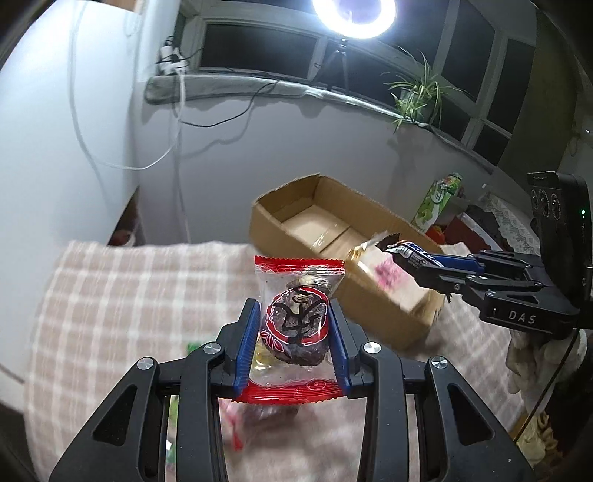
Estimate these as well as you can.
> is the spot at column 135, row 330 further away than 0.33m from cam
Nope.
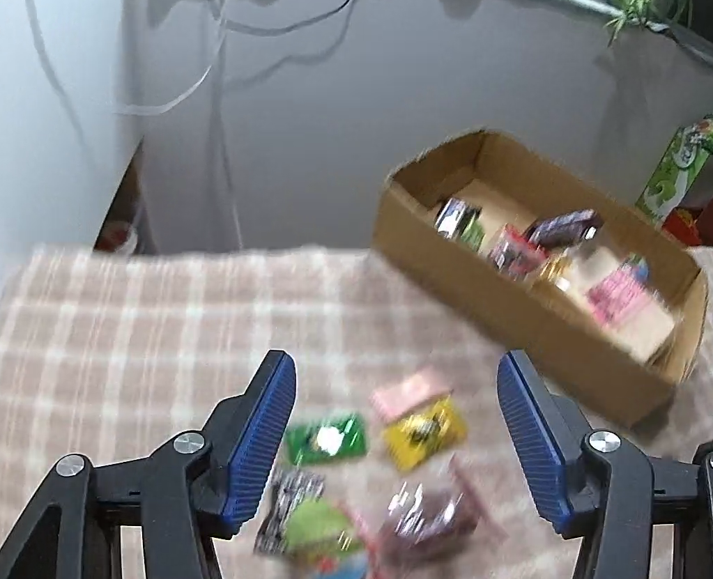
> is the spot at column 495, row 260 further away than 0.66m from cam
Nope.
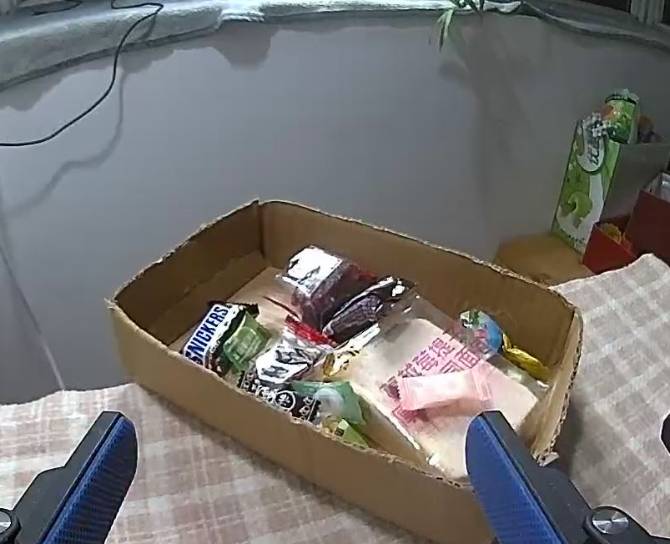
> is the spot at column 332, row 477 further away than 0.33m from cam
Nope.
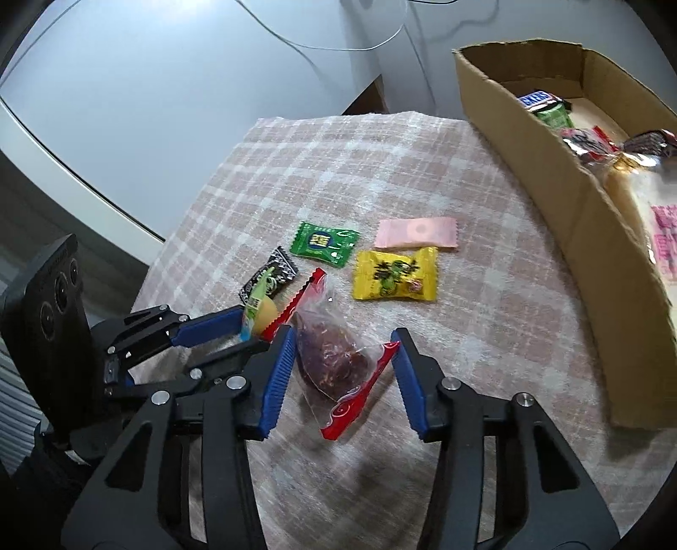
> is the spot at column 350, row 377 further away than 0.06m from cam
Yep.
